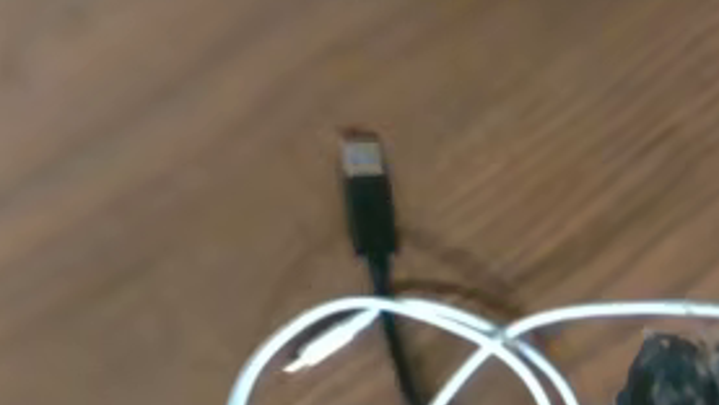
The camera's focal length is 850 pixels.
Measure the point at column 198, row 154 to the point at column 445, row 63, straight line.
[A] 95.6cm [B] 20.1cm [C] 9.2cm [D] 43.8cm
C
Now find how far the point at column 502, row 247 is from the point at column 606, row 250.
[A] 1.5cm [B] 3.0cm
B
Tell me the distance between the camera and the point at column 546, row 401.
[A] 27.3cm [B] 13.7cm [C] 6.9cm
A
